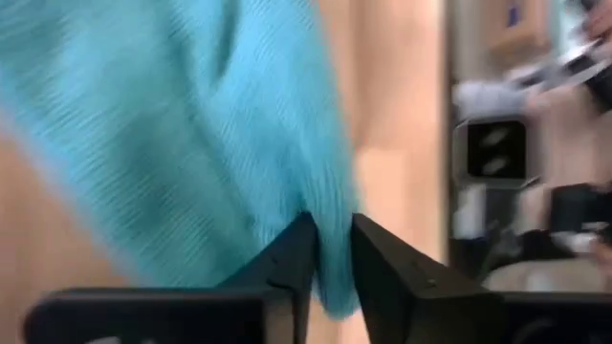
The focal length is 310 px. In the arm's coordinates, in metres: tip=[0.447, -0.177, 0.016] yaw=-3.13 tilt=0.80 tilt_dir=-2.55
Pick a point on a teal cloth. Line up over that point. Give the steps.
Teal cloth: pixel (325, 206)
Spot straight below the gripper: (287, 222)
Gap right in the picture ≈ -0.009 m, after correcting for the viewing angle (in raw pixels, the point is right of the landing spot)
Gap up in the picture ≈ 0.008 m
Picture right, in the arm's axes = (cos(yaw), sin(yaw)) = (cos(-3.13), sin(-3.13)) = (-1.000, -0.012)
Picture up, in the arm's axes = (-sin(yaw), cos(yaw)) = (0.012, -1.000)
Move = gap right · picture right + gap up · picture up = -0.009 · (-1.000, -0.012) + 0.008 · (0.012, -1.000) = (0.009, -0.008) m
Target = tip + move = (0.447, -0.177) + (0.009, -0.008) = (0.456, -0.185) m
Distance to move = √(0.009² + (-0.008)²) = 0.012 m
Lined up before the move (within 0.02 m)? 0.012 < 0.02, so yes
